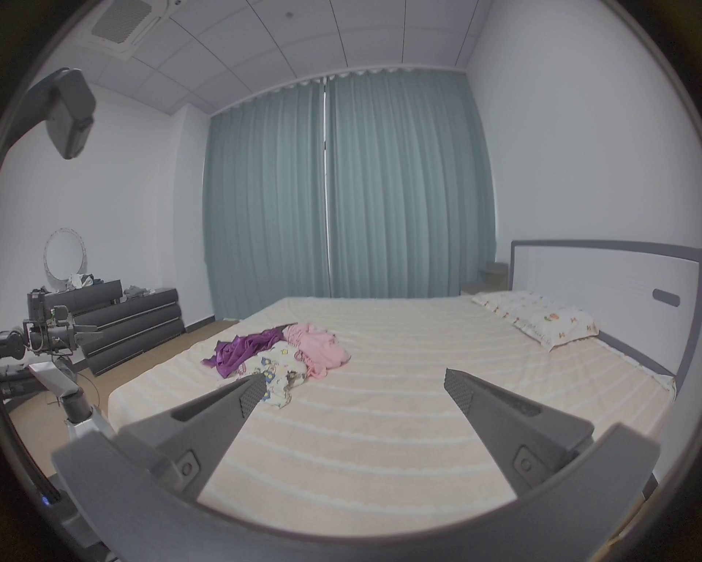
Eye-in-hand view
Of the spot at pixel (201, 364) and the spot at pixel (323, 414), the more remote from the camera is the spot at pixel (201, 364).
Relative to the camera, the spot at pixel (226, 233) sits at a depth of 1.9m.
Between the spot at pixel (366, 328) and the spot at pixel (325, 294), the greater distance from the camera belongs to the spot at pixel (325, 294).
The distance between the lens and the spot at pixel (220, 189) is 1.9m.
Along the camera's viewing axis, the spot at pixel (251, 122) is 1.7m out.
